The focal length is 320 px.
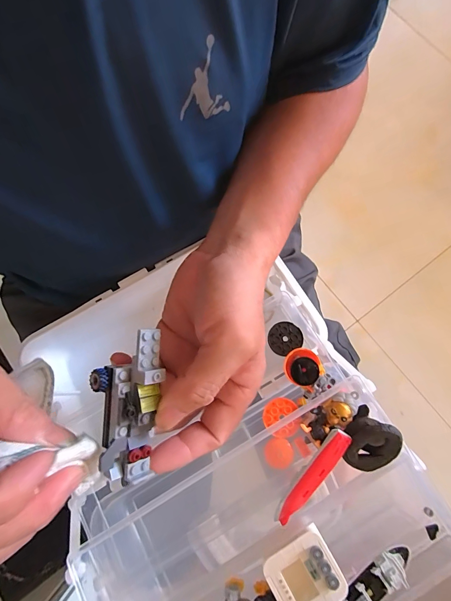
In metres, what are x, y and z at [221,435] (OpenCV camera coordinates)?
(-0.003, 0.092, 0.217)

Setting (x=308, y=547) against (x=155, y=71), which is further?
(x=308, y=547)

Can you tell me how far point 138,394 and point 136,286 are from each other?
171 mm

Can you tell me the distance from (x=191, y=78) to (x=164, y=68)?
0.058 feet

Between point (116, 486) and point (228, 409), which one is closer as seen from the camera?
point (228, 409)

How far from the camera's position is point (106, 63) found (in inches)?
6.01

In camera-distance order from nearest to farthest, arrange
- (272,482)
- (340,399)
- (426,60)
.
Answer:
(340,399) < (272,482) < (426,60)

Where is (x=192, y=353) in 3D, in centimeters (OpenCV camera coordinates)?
(-2.5, 4.0, 24.1)

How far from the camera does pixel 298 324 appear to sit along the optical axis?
0.29m

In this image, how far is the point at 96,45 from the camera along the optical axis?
14.5 cm

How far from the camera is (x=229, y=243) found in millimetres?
229

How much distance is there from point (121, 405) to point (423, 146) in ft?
3.80

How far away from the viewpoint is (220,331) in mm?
185

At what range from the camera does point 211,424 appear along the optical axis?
0.22 meters

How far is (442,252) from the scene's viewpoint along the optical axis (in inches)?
36.29

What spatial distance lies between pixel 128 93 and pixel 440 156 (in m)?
1.11

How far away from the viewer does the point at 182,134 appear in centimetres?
20.4

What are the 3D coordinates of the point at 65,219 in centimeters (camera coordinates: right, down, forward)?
(-11.3, -5.7, 22.5)

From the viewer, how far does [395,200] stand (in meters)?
0.97

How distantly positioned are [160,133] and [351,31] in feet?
0.57

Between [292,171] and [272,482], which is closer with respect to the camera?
[292,171]

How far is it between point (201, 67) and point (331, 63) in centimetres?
14.0

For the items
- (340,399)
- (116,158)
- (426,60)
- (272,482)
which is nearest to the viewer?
(116,158)
